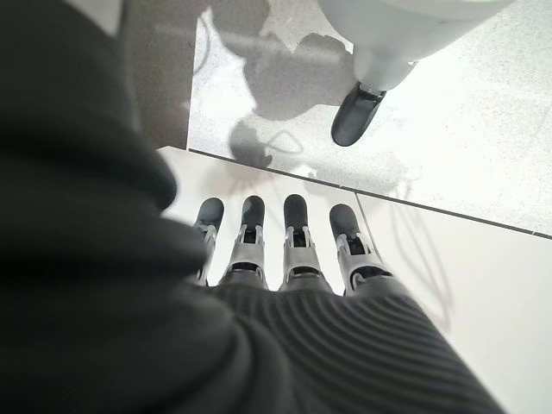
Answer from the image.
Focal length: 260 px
Depth-wise, of the floor at (483, 112) and the spot at (163, 133), the nearer is the floor at (483, 112).
As the crow flies, the spot at (163, 133) to the floor at (483, 112) is 650 millimeters.
The direct distance between the spot at (307, 336) and the spot at (205, 184) works out to 366 millimeters.
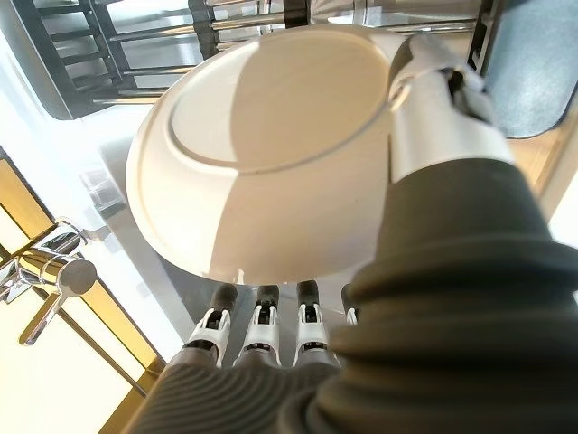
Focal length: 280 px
Depth-wise, of the spot at (54, 299) and the spot at (64, 335), the nearer is the spot at (54, 299).
As the crow flies, the spot at (125, 109) to the spot at (121, 205) is 108 millimeters.
The direct distance between the spot at (54, 299) and the spot at (64, 335) works out to 255 millimeters.
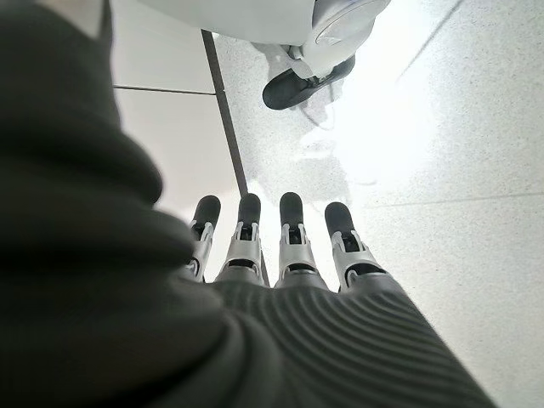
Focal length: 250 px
Depth-wise, of the pale floor at (442, 152) and the spot at (365, 283), the nearer is the spot at (365, 283).
As the crow flies, the pale floor at (442, 152) to the spot at (243, 71) is 408 millimeters.
The direct distance between the spot at (478, 80) and the spot at (199, 44) works out to 483 millimeters.
